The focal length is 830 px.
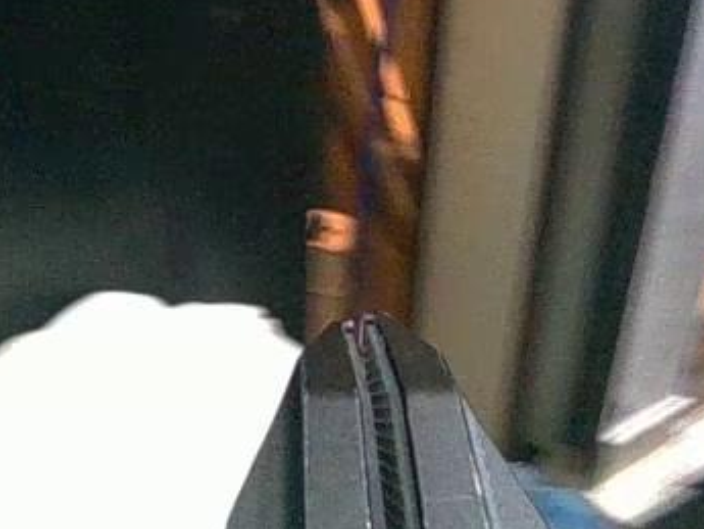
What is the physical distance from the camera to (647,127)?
1.017m

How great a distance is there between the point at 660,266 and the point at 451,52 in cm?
38.6

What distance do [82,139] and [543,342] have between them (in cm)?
81.7

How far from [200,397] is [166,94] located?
0.490 ft

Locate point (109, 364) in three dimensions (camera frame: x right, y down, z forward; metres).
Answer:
(-0.100, 0.041, 0.332)

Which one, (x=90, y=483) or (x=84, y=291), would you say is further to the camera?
(x=84, y=291)

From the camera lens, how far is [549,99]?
969 mm

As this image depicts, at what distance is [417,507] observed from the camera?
75mm

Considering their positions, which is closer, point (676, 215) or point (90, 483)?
point (90, 483)

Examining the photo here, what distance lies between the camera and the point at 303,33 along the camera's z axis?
432 millimetres

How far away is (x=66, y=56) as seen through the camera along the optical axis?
1.134 ft

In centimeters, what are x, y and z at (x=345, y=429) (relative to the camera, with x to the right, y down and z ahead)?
(-0.1, 1.6, 8.2)

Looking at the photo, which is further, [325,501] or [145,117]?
[145,117]

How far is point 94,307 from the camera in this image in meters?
0.358

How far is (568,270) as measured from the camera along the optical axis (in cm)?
106.4

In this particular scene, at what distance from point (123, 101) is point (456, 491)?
0.332 metres

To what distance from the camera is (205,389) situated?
331 mm

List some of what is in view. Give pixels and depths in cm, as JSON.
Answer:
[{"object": "white cloth", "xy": [70, 448], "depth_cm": 29.5}]
